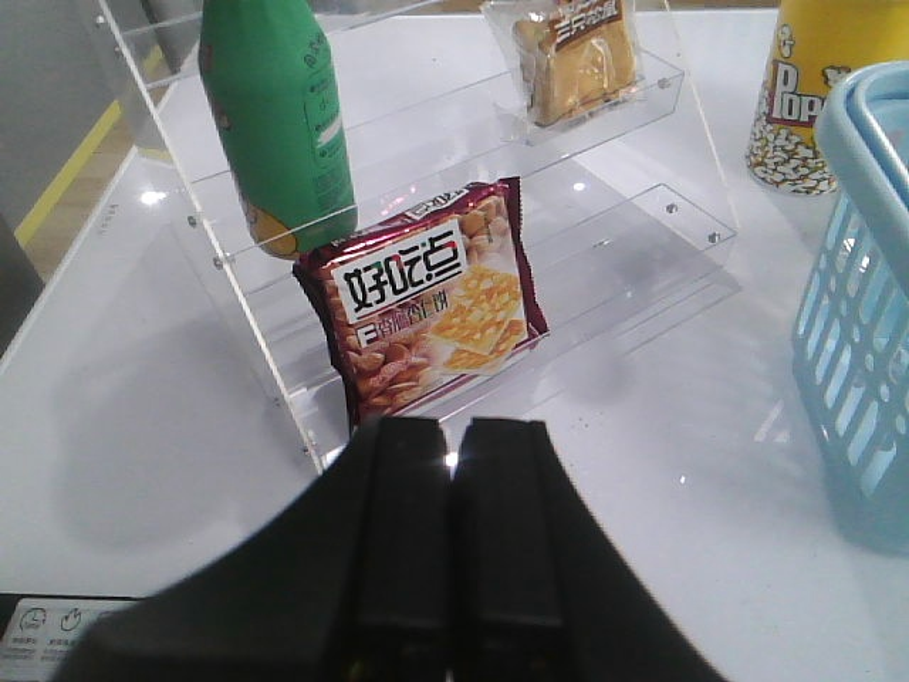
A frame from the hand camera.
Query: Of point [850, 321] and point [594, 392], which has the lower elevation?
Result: point [594, 392]
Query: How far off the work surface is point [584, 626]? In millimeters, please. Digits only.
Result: 303
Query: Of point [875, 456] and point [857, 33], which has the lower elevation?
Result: point [875, 456]
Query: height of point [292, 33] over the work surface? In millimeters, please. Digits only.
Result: 229
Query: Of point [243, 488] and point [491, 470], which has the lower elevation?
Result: point [243, 488]
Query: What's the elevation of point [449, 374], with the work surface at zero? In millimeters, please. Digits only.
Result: 34
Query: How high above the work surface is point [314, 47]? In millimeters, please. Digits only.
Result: 220
